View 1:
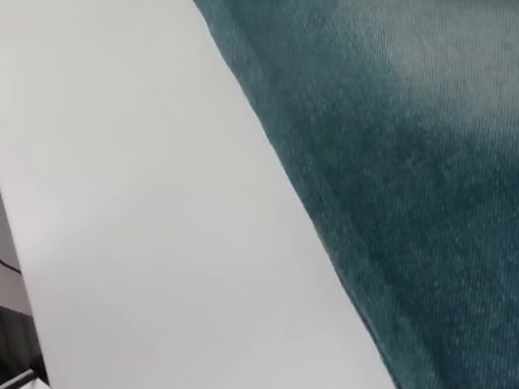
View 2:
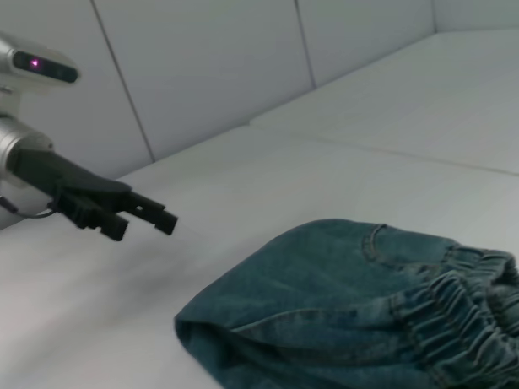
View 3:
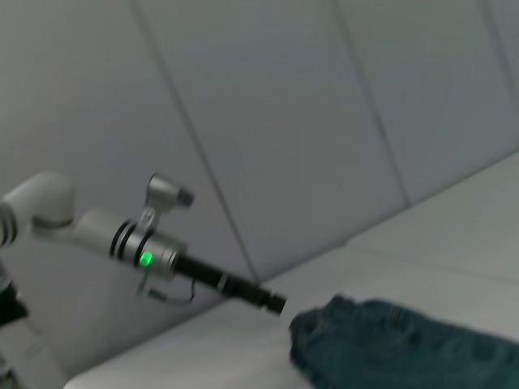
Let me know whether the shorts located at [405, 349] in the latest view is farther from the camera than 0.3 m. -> Yep
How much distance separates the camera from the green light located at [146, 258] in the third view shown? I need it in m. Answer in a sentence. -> I'd say 0.604 m.
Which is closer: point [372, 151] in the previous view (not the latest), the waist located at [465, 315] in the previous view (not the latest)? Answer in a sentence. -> The waist located at [465, 315] in the previous view (not the latest) is closest.
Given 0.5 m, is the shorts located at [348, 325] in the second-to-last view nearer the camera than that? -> Yep
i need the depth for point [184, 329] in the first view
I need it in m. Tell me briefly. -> Depth: 0.278 m.
